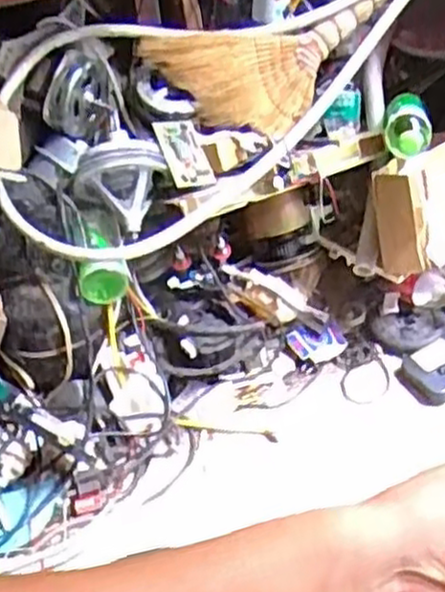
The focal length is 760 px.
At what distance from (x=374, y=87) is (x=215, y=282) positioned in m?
0.414

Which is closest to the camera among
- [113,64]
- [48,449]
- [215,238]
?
[48,449]

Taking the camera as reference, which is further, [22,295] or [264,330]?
[264,330]

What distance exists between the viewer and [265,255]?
1.224m

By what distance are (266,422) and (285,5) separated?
69.2 cm

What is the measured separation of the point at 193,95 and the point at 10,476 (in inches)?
23.59

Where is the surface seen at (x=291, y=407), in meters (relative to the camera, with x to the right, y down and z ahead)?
(0.108, 0.175, 1.187)

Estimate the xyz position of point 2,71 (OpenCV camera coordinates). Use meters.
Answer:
(-0.294, -0.302, 1.056)

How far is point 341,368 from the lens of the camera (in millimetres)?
1233

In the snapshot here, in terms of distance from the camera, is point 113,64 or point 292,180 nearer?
point 292,180

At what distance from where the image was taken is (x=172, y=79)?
111.1 centimetres

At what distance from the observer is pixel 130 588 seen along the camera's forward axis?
30.8 cm

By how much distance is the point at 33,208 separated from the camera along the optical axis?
1.075 meters

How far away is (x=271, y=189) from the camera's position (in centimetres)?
113.7

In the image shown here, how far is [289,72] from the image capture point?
47.19 inches

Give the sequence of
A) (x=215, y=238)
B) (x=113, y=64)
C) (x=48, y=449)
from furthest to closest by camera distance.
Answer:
1. (x=113, y=64)
2. (x=215, y=238)
3. (x=48, y=449)

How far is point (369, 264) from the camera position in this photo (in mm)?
1177

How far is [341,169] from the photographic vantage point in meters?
1.194

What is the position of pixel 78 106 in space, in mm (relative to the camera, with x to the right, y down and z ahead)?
(-208, -276, 1135)

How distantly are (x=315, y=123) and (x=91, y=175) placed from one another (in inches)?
13.64

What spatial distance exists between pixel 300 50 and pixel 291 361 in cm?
49.3

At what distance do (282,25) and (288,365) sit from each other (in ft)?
1.787

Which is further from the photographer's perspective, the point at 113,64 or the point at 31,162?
the point at 113,64
